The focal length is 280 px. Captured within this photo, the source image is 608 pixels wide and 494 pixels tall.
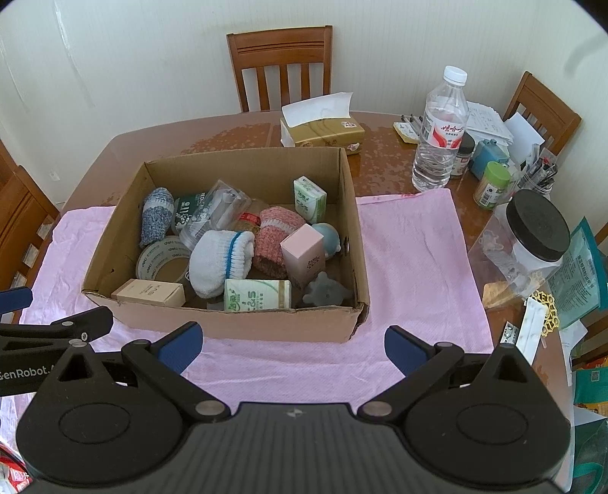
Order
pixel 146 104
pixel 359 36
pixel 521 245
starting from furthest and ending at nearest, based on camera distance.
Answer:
1. pixel 146 104
2. pixel 359 36
3. pixel 521 245

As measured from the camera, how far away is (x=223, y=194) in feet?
1.034

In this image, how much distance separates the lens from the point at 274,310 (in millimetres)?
228

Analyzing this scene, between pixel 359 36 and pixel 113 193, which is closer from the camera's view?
pixel 113 193

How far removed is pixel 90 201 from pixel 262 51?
2.633 feet

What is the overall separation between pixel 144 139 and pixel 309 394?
68.6cm

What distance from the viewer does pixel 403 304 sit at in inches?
13.15

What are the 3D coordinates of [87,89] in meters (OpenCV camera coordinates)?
(-1.001, -0.828, 0.896)

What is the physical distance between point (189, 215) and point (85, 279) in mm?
172

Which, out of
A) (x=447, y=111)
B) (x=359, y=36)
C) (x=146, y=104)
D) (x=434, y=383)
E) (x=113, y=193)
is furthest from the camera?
(x=146, y=104)

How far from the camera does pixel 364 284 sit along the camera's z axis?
23.5 centimetres

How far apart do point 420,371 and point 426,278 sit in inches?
12.27

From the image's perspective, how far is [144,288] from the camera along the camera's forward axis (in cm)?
28.2

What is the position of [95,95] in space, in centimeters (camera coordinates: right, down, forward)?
(-96.6, -80.1, 93.7)

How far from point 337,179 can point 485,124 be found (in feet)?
2.759

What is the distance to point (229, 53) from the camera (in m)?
0.877

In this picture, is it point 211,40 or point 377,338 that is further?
point 211,40

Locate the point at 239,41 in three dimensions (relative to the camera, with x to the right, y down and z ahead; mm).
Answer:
(-204, -803, 798)

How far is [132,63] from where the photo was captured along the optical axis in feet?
2.788

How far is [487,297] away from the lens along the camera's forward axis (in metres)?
0.311

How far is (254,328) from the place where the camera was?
0.274 metres

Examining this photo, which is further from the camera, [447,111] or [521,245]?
[447,111]

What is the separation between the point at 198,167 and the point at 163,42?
95.1 cm
